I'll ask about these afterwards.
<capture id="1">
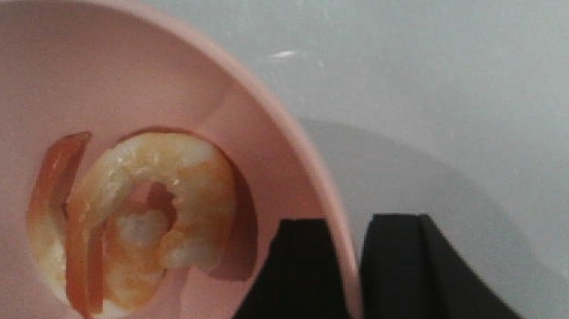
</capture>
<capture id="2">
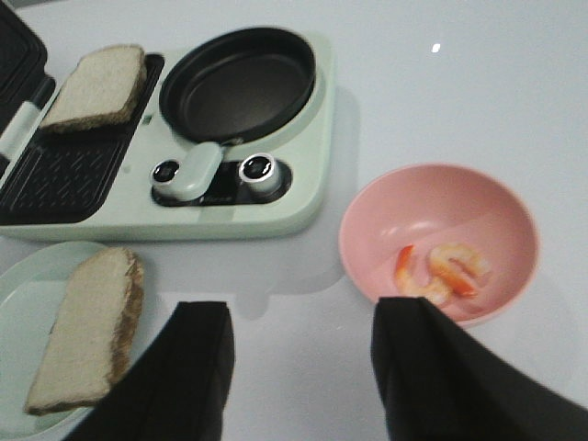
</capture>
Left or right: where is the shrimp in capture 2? Right
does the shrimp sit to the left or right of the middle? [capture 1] Left
